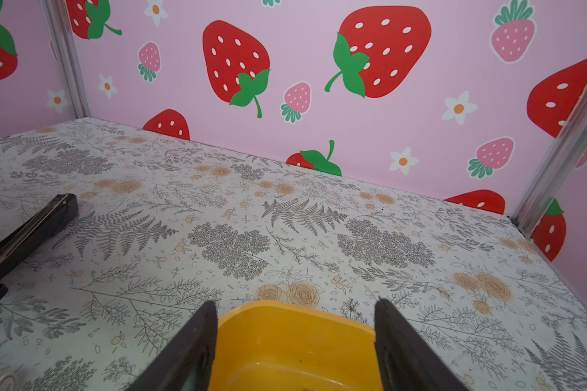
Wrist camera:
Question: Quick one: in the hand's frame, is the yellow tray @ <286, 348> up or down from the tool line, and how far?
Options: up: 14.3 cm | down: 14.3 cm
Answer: down: 14.3 cm

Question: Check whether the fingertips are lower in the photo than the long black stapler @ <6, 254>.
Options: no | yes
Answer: yes

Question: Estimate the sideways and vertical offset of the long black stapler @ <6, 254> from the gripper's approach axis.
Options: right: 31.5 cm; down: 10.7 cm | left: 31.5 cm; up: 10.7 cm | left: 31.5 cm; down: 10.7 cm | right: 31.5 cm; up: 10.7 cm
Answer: left: 31.5 cm; down: 10.7 cm

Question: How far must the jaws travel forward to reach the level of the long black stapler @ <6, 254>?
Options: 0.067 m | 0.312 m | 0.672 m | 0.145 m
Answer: 0.145 m

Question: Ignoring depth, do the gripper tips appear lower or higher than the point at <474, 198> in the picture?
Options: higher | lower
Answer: lower

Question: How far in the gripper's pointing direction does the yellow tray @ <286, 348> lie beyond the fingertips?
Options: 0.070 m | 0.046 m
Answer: 0.070 m

